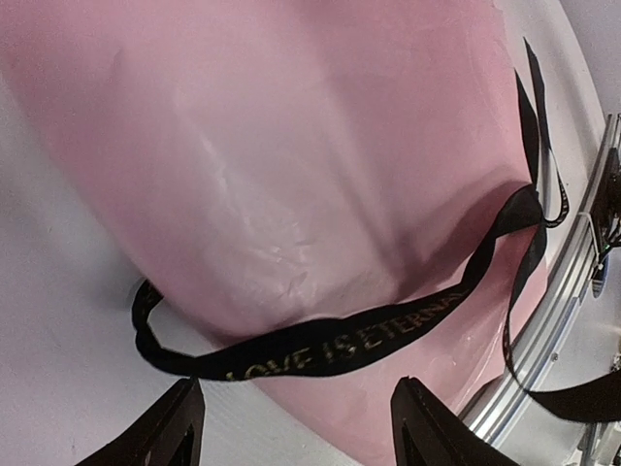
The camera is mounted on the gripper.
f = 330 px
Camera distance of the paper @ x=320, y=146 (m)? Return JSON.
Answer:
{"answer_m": 0.123}
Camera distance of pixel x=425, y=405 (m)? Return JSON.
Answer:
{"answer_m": 0.073}
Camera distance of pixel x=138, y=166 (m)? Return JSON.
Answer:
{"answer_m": 0.107}
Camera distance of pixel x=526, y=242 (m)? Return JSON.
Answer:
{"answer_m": 0.174}
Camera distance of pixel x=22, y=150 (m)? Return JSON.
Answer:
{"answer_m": 0.110}
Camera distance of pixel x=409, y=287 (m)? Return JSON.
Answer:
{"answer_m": 0.151}
